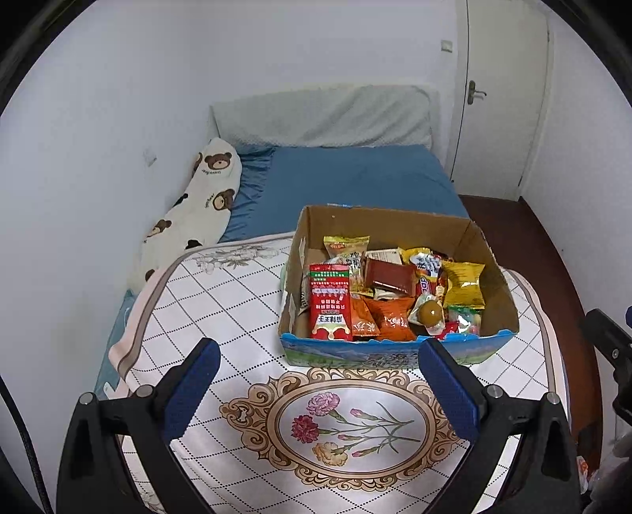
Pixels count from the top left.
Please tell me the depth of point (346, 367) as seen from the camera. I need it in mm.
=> 333 mm
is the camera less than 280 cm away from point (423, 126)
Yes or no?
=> yes
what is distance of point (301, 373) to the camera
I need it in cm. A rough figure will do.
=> 34 cm
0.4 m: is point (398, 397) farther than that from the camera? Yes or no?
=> no
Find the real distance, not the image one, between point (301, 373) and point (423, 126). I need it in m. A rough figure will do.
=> 1.64 m
